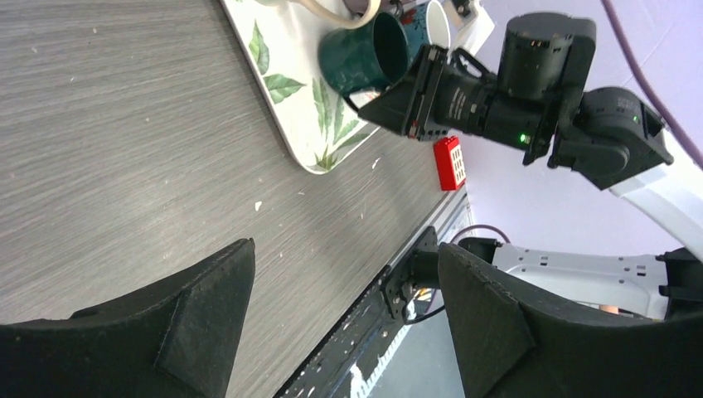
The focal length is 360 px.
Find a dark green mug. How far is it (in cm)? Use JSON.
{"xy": [362, 53], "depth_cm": 40.6}
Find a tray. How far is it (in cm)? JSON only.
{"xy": [279, 31], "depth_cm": 39.9}
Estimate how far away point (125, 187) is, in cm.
27.6
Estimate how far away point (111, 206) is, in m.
0.27
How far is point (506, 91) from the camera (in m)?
0.32
